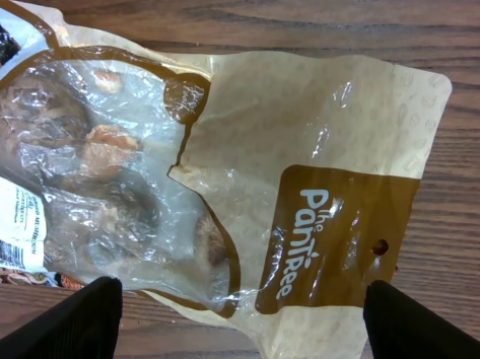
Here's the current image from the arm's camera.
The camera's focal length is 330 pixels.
Q1. The printed label seen at [11, 222] - right of the hand or not?
A: No B: Yes
A1. A

Q2. The barcode within 21 centimetres of the fingers' ends?
A: No B: Yes
A2. B

Q3. Report the depth value at the printed label seen at [11, 222].
A: 30.2 centimetres B: 15.5 centimetres
A3. B

